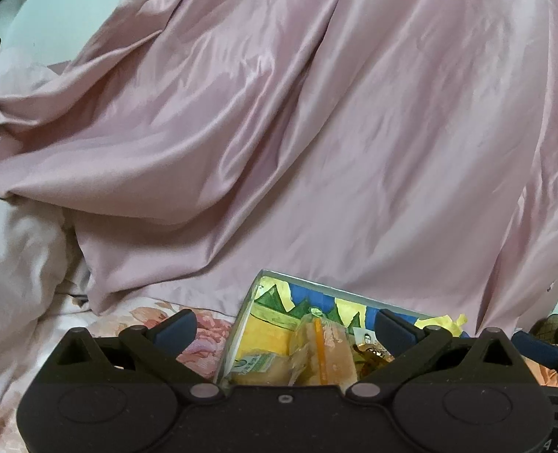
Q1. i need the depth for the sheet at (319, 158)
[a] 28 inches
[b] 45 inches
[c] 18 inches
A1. [c] 18 inches

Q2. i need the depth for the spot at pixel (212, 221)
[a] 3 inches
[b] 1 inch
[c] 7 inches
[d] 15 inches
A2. [d] 15 inches

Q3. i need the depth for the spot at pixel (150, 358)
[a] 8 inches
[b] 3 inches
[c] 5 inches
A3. [b] 3 inches

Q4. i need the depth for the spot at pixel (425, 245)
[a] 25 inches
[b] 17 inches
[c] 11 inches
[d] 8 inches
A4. [b] 17 inches

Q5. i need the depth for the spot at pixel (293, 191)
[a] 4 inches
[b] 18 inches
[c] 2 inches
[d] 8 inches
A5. [b] 18 inches

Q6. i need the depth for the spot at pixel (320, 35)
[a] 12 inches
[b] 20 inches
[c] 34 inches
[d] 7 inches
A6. [a] 12 inches

